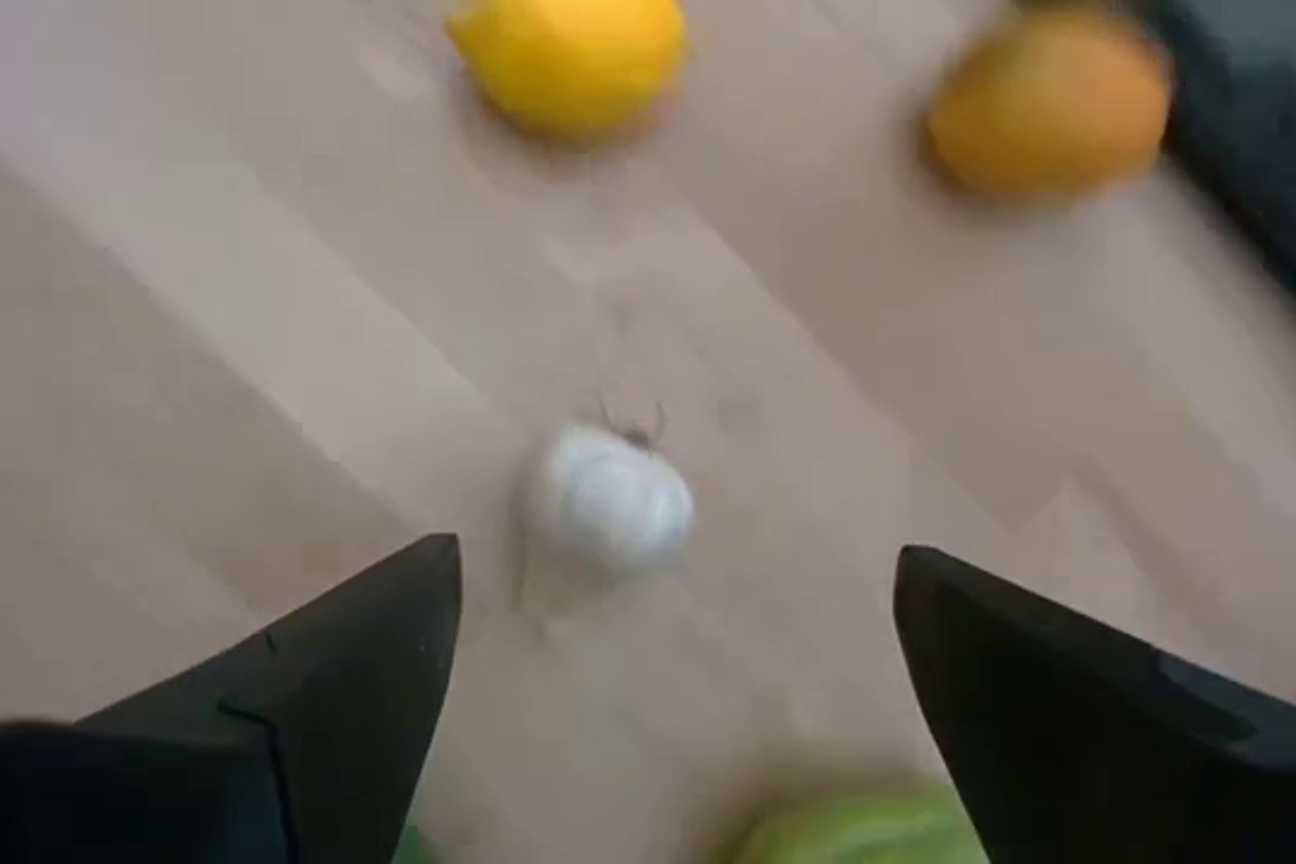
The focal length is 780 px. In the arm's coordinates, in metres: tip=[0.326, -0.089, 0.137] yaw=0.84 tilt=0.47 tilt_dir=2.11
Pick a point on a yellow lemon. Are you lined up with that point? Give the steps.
Yellow lemon: at (574, 61)
Where the gripper would land: (595, 537)
Gap right in the image ≈ -0.007 m
Gap up in the image ≈ 0.132 m
Image right, in the arm's axes = (cos(yaw), sin(yaw)) = (cos(0.84), sin(0.84)) = (0.667, 0.745)
Image up, in the arm's axes = (-sin(yaw), cos(yaw)) = (-0.745, 0.667)
Move = gap right × image right + gap up × image up = -0.007 × (0.667, 0.745) + 0.132 × (-0.745, 0.667) = (-0.103, 0.083) m
New position = tip + move = (0.326, -0.089) + (-0.103, 0.083) = (0.223, -0.006) m
Length of the move = √((-0.103)² + 0.083²) = 0.132 m
Lined up (within 0.02 m)? 0.132 ≥ 0.02, so no
